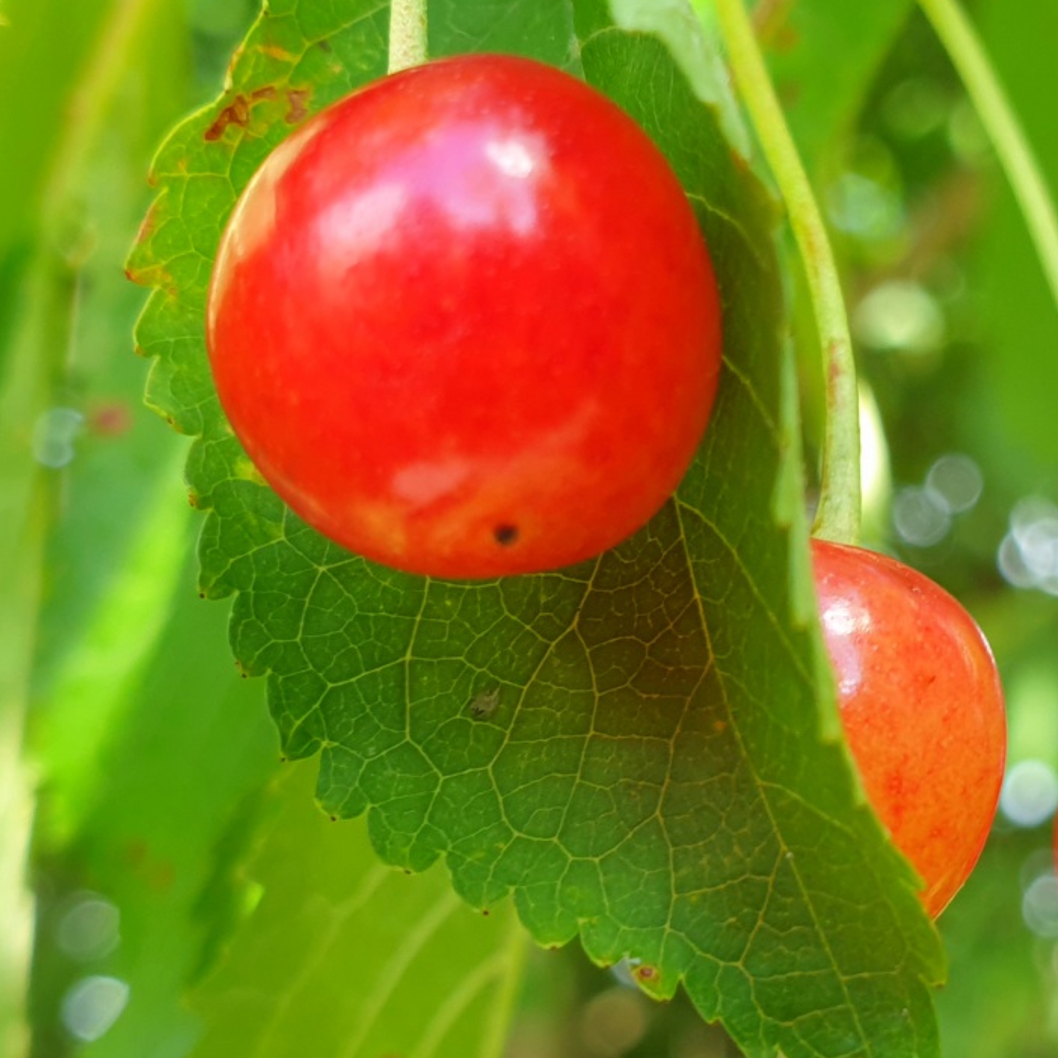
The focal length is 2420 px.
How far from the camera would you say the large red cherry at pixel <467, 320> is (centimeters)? It's about 9.3 centimeters away.
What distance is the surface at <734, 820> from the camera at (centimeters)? 10.3 centimeters or so.
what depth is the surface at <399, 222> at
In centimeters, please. Estimated at 9.3 centimeters.
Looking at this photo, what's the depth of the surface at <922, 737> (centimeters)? The surface at <922, 737> sits about 10.2 centimeters away.
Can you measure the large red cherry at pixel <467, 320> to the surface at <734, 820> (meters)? Estimated: 0.025 meters.
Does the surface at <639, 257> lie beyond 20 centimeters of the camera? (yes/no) no
